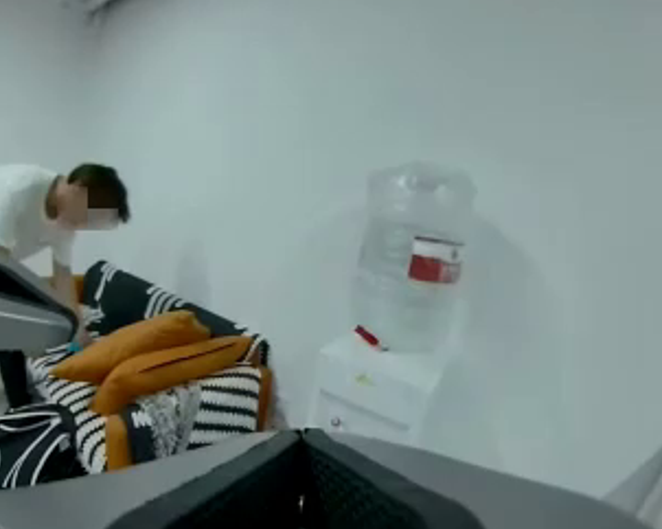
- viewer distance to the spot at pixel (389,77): 1.031 m
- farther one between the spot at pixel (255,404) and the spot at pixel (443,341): The spot at pixel (255,404)
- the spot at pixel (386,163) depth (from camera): 1.051 m
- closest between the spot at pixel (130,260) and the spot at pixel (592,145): The spot at pixel (592,145)
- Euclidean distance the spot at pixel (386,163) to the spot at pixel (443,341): 0.579 m
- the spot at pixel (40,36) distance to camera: 1.791 m
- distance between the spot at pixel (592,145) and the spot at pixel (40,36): 3.588 m
